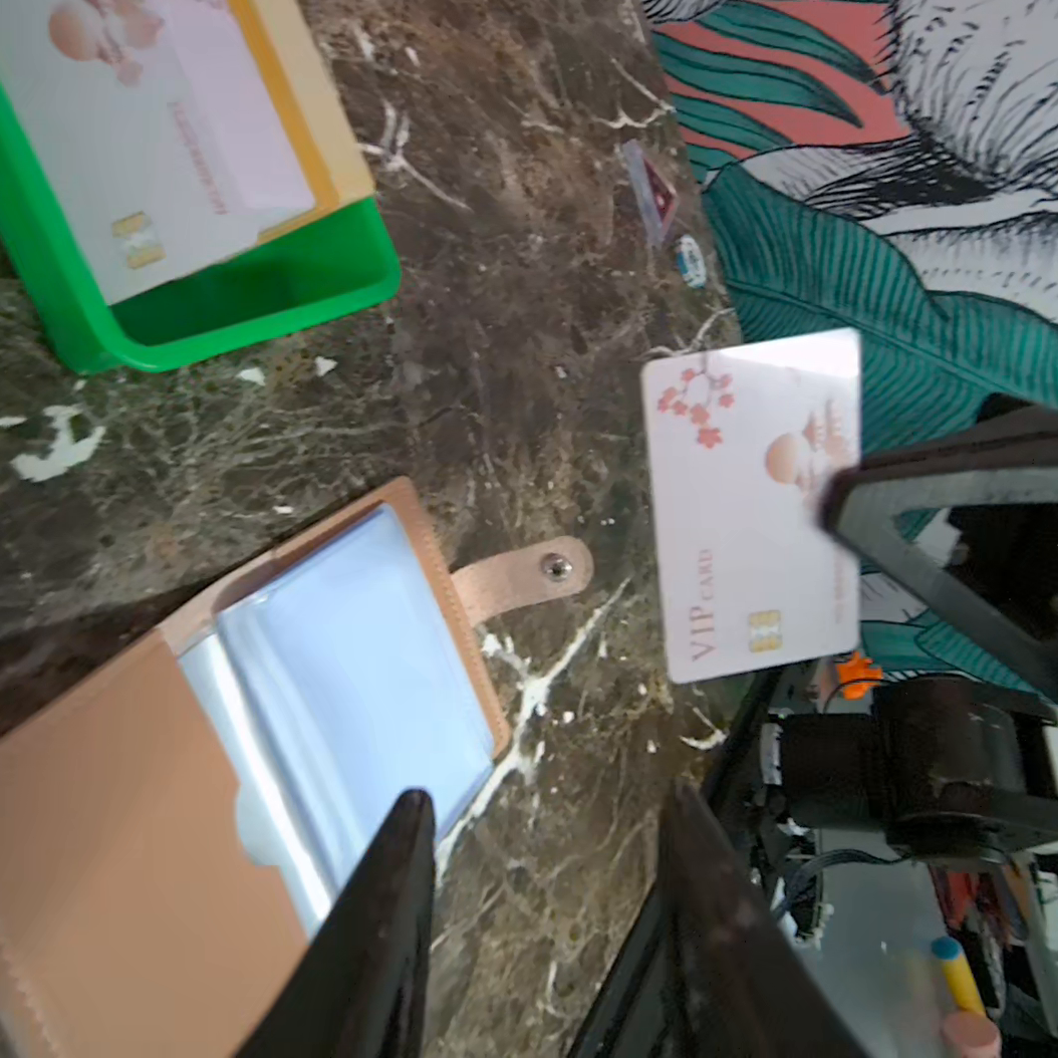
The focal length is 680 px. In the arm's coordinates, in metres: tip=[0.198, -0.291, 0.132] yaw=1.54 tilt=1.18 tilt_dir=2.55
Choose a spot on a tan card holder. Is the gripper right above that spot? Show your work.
Tan card holder: pixel (135, 943)
Spot straight below the gripper: (173, 806)
Gap right in the picture ≈ -0.004 m
Gap up in the picture ≈ -0.022 m
Picture right, in the arm's axes = (cos(yaw), sin(yaw)) = (cos(1.54), sin(1.54)) = (0.031, 1.000)
Picture up, in the arm's axes = (-sin(yaw), cos(yaw)) = (-1.000, 0.031)
Move = gap right × picture right + gap up × picture up = -0.004 × (0.031, 1.000) + (-0.022) × (-1.000, 0.031) = (0.022, -0.005) m
New position = tip + move = (0.198, -0.291) + (0.022, -0.005) = (0.220, -0.296) m
Length of the move = √(0.022² + (-0.005)²) = 0.023 m
Lined up (within 0.02 m)? 0.023 ≥ 0.02, so no
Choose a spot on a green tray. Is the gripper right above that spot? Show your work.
Green tray: pixel (322, 269)
Spot straight below the gripper: (173, 806)
Gap right in the picture ≈ 0.017 m
Gap up in the picture ≈ 0.146 m
Picture right, in the arm's axes = (cos(yaw), sin(yaw)) = (cos(1.54), sin(1.54)) = (0.031, 1.000)
Picture up, in the arm's axes = (-sin(yaw), cos(yaw)) = (-1.000, 0.031)
Move = gap right × picture right + gap up × picture up = 0.017 × (0.031, 1.000) + 0.146 × (-1.000, 0.031) = (-0.145, 0.022) m
New position = tip + move = (0.198, -0.291) + (-0.145, 0.022) = (0.053, -0.269) m
Length of the move = √((-0.145)² + 0.022²) = 0.147 m
Lined up (within 0.02 m)? 0.147 ≥ 0.02, so no
